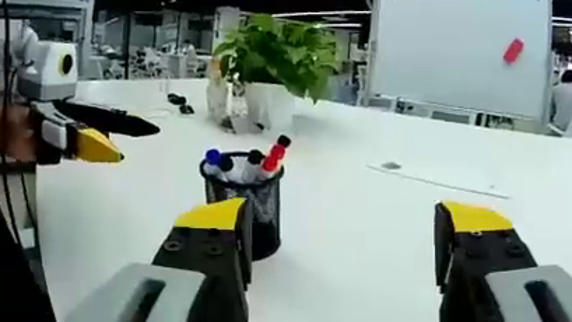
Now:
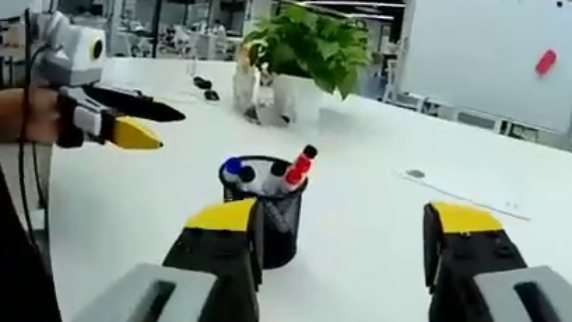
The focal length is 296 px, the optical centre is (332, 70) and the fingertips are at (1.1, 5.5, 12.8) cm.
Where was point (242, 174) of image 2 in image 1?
[221, 163]
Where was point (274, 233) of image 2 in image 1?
[258, 225]
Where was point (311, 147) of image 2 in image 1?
[284, 137]
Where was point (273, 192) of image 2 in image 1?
[251, 180]
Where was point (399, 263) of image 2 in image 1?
[387, 251]
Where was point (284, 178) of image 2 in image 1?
[261, 166]
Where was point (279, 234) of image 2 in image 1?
[262, 225]
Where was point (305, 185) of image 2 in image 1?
[282, 172]
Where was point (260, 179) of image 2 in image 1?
[239, 169]
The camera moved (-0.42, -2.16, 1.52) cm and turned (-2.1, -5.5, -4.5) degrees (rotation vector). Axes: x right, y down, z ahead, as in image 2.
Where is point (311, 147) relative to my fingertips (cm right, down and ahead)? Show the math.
In image 1: (284, 137)
Lens distortion: small
Corrected for the turn = (284, 137) rotated by (2.1, 5.5, 4.5) degrees = (308, 122)
Disparity in y = 122 - 147 = -25 px
Pixels from centre = 122 - 70 = 52 px
Depth = (focal length × move down - pixels from centre × move ahead) / disparity = (296 × (-2.16) - 52 × 1.52) / (-25) = (-639.36 - 79.04) / (-25) = -718.4 / (-25) = 28.7 cm
Right of the camera ≈ -2.1 cm
Down from the camera ≈ 7.7 cm
Offset = (right, down, depth) - fingertips = (-2.1, 7.7, 28.7) - (1.1, 5.5, 12.8) = (-3.2, 2.2, 15.9) cm
Between the fingers? no
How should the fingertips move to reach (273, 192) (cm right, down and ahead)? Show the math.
In image 1: (251, 180)
Lens distortion: small
Corrected for the turn = (251, 180) rotated by (2.1, 5.5, 4.5) degrees = (274, 160)
Disparity in y = 160 - 192 = -32 px
Pixels from centre = 160 - 70 = 90 px
Depth = (focal length × move down - pixels from centre × move ahead) / disparity = (296 × (-2.16) - 90 × 1.52) / (-32) = (-639.36 - 136.8) / (-32) = -776.16 / (-32) = 24.3 cm
Right of the camera ≈ -5.2 cm
Down from the camera ≈ 10.8 cm
Offset = (right, down, depth) - fingertips = (-5.2, 10.8, 24.3) - (1.1, 5.5, 12.8) = (-6.3, 5.3, 11.5) cm
Between the fingers? no
